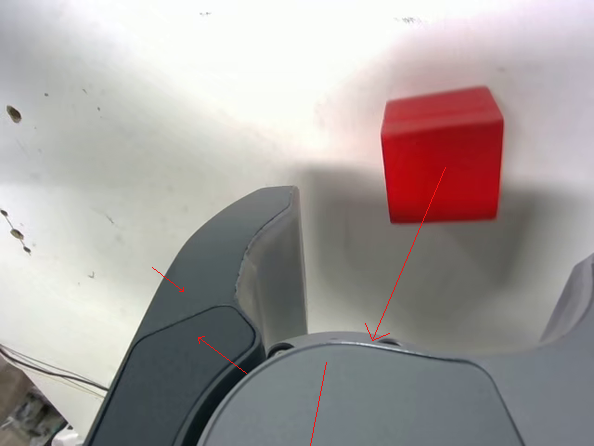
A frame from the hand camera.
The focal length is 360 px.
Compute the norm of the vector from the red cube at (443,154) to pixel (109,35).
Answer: 16.5 cm
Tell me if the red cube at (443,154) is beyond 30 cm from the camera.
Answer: No
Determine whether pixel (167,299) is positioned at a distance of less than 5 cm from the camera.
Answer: No
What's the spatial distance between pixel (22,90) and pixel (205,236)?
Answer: 19.1 cm
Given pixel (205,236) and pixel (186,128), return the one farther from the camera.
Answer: Pixel (186,128)
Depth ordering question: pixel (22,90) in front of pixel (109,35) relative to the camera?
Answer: No
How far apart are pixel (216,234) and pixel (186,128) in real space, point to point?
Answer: 11.7 cm
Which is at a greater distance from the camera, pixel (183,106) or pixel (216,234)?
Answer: Pixel (183,106)
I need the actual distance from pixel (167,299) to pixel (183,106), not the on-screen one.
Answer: 13.6 cm
